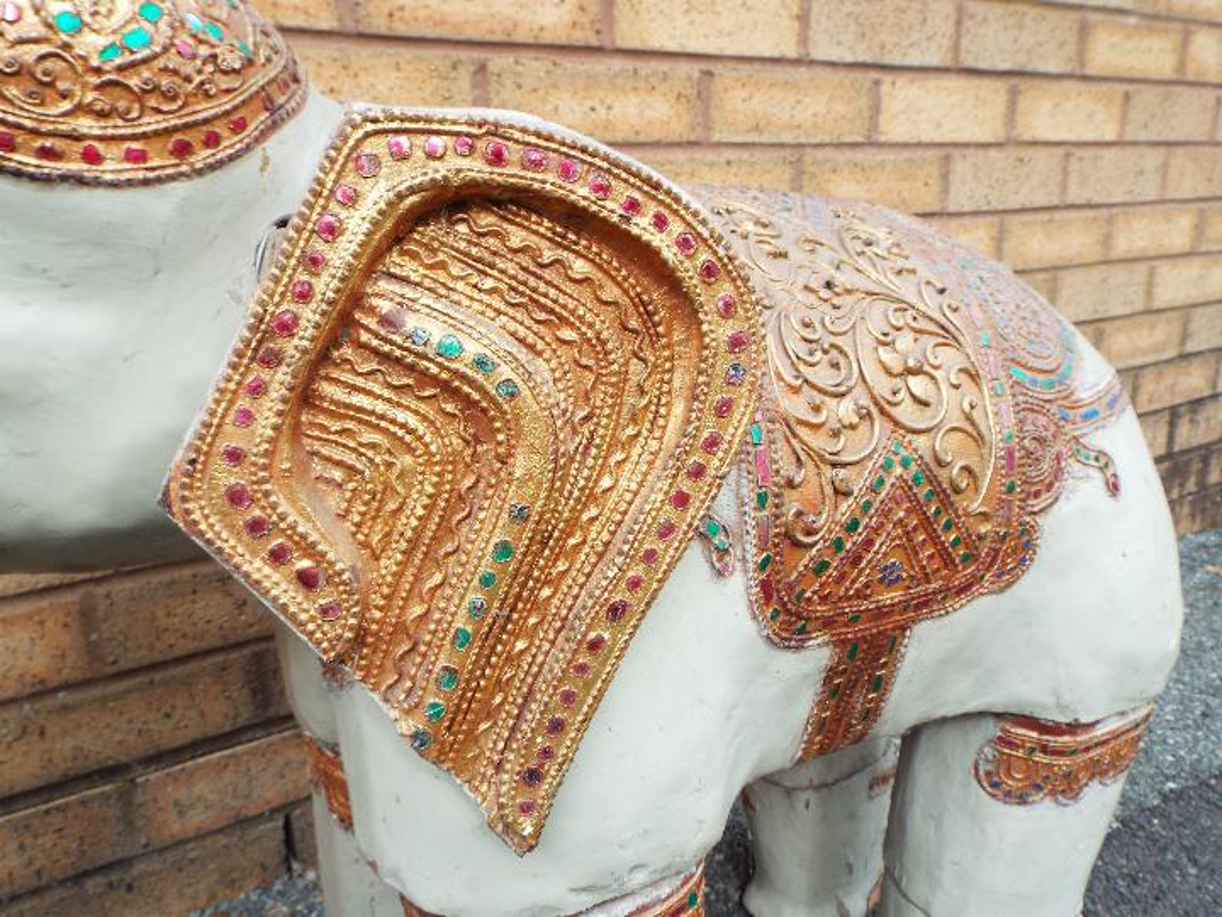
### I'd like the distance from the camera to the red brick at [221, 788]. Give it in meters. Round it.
Roughly 1.3 m

